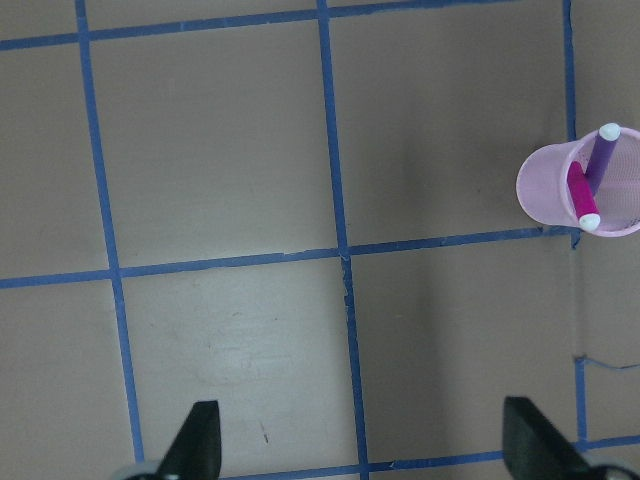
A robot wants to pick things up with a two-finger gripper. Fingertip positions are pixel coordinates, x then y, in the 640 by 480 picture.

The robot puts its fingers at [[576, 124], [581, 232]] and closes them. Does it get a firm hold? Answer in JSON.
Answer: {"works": true}

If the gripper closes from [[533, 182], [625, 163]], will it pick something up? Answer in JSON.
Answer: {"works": true}

